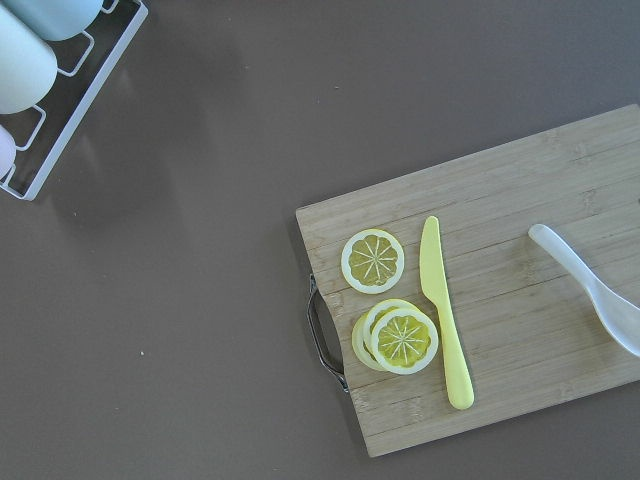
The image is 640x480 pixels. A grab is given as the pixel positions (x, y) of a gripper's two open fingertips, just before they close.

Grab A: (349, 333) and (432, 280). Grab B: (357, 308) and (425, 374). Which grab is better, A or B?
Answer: B

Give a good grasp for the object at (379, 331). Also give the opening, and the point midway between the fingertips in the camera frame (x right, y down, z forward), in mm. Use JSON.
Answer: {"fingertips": [[354, 365], [435, 310]], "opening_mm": 90, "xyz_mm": [68, 87, 426]}

